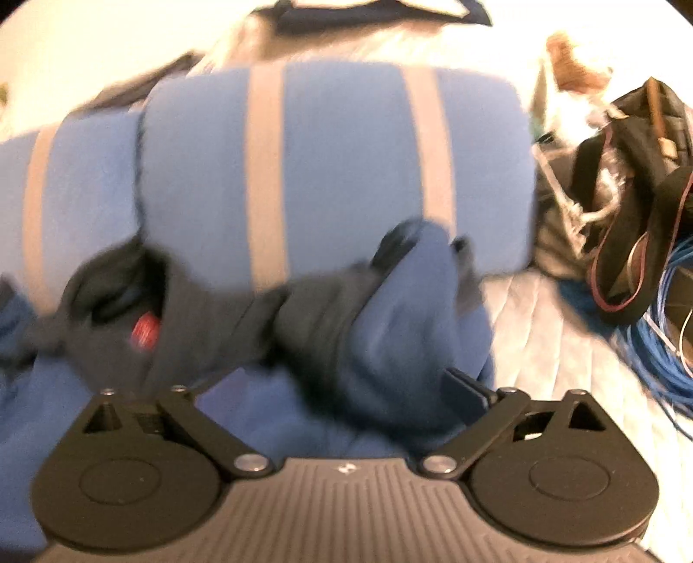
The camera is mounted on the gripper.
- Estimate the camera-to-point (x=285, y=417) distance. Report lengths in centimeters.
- It's 21.3 centimeters away.
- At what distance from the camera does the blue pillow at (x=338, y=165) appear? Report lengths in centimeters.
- I'd estimate 37.6 centimeters.
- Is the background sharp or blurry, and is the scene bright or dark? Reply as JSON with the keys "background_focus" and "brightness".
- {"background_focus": "blurry", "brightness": "bright"}
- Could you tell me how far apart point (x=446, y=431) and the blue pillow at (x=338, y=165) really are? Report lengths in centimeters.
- Around 32.0 centimeters.
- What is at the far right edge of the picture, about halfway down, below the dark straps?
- It is a loose bundle of blue cord or cable.
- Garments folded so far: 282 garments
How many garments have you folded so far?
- I have folded 282 garments so far.
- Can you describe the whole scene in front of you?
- My black and grey gripper is at the bottom of the view, facing a heap of blue and dark grey fabric. Behind it are blue cushions with tan stripes, resting against a pale backdrop. On the right there are dark bags or straps and some tangled blue cord on a light quilted surface.
